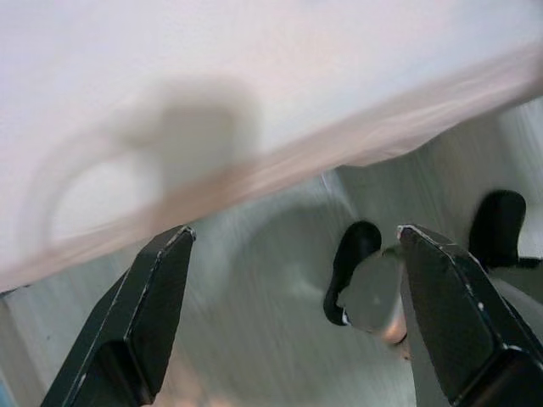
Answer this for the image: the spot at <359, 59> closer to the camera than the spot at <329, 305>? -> yes
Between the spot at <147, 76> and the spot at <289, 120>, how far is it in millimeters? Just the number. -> 69
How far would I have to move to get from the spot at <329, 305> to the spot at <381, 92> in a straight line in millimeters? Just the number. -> 538
